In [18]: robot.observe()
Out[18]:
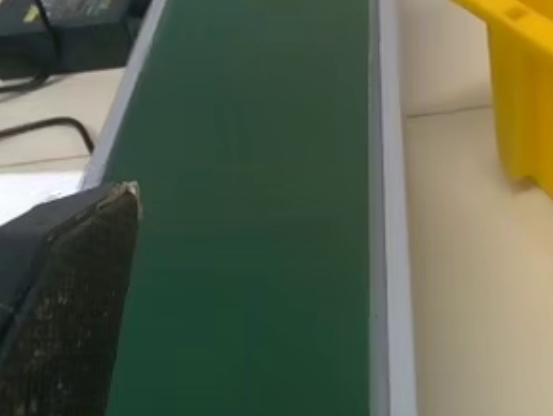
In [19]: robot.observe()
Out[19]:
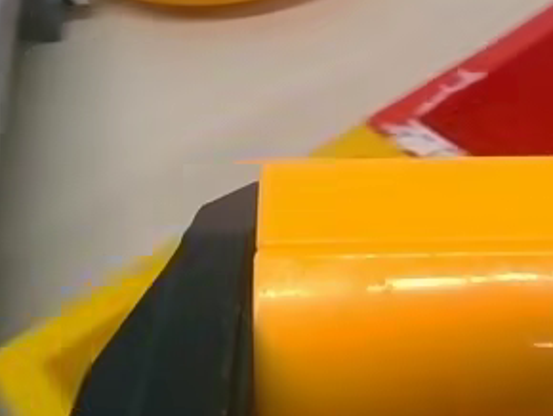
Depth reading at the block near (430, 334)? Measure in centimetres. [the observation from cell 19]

6.9 centimetres.

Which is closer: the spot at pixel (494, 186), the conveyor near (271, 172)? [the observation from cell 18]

The conveyor near (271, 172).

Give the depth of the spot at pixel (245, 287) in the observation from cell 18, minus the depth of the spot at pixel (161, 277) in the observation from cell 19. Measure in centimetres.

11.0 centimetres.

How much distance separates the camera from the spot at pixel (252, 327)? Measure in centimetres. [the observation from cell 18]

17.8 centimetres.

